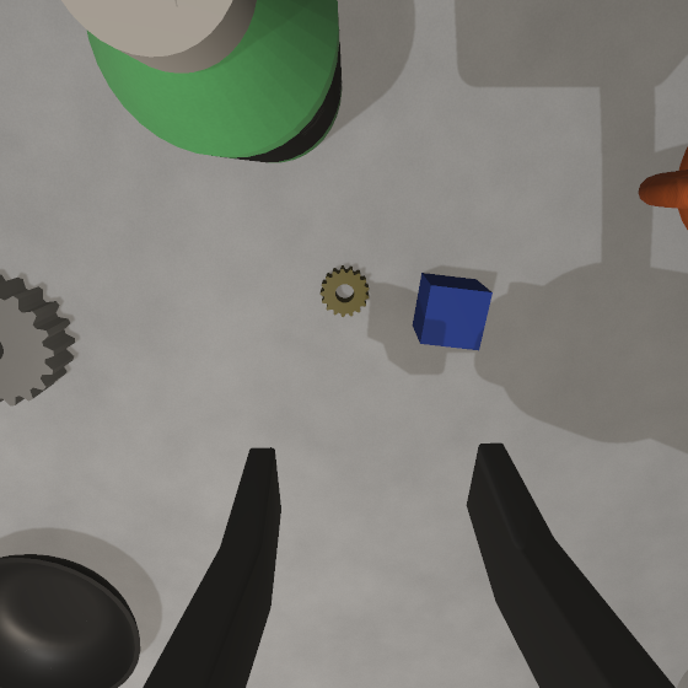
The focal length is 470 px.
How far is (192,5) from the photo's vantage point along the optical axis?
7.1 centimetres

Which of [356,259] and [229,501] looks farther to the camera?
[229,501]

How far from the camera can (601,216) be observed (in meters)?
0.204

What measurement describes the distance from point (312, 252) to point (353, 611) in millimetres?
215

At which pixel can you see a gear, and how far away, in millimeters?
(349, 301), 208 millimeters

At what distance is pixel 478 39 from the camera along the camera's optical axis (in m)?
0.182

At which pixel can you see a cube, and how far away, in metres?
(451, 311), 0.193 metres

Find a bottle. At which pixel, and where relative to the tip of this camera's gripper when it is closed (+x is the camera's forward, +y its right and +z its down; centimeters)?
(227, 68), offset (-2.9, -3.0, -8.6)

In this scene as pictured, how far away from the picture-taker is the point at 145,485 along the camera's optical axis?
9.96 inches

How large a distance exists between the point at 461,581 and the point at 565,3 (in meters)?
0.285

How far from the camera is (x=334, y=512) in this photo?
0.848 ft

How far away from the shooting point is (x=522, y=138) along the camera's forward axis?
0.193 meters

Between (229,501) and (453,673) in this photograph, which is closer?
(229,501)

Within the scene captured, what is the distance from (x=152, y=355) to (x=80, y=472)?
3.23 inches

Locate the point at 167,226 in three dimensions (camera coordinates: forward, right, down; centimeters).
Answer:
(20.6, -7.7, -5.1)

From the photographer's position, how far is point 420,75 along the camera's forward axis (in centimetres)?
18.6

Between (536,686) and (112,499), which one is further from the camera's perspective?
(536,686)

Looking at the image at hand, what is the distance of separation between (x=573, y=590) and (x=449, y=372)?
0.494ft

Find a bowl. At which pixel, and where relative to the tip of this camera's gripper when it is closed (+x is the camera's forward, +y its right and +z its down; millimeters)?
[63,625], offset (164, -176, 135)

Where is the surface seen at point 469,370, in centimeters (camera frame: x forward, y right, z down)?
(22.9, 6.1, 1.3)

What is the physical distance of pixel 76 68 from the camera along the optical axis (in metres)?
0.186
